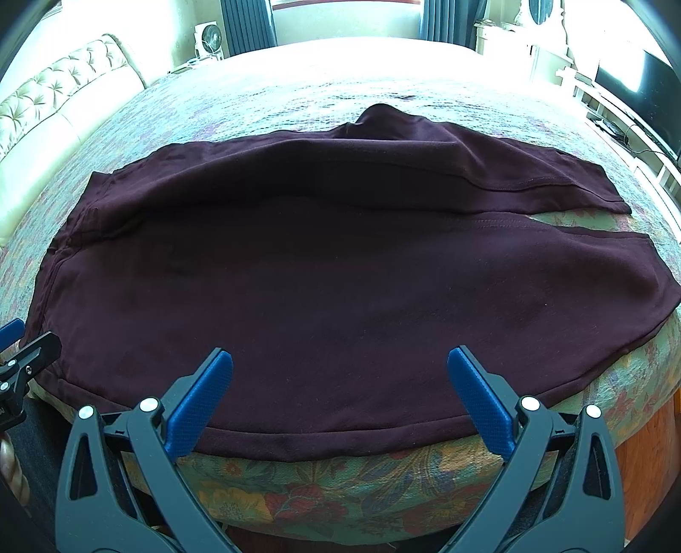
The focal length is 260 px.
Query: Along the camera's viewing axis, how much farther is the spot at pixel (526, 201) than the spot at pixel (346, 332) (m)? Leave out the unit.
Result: 0.047
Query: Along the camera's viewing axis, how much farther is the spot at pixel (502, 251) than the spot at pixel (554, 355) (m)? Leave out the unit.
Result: 0.039
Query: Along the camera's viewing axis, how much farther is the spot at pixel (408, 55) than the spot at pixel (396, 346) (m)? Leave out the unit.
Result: 0.416
